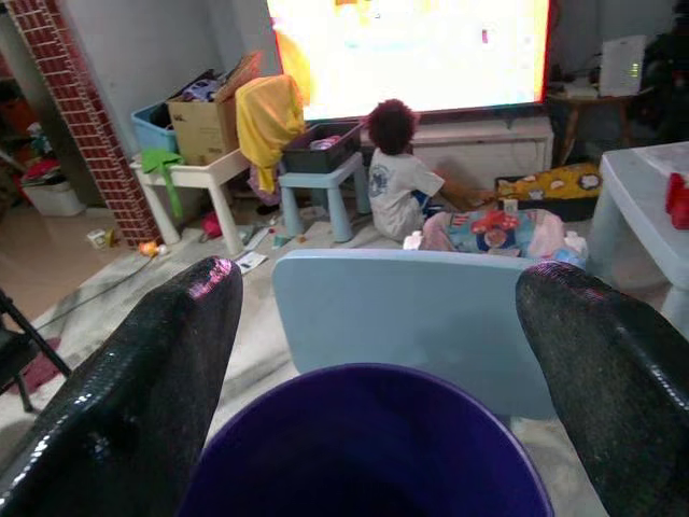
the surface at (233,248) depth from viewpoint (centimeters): 177.2
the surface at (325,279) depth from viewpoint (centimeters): 50.9
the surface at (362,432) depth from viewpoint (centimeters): 43.2
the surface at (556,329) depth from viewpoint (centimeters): 8.4
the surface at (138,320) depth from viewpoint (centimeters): 7.0
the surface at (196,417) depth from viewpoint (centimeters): 7.4
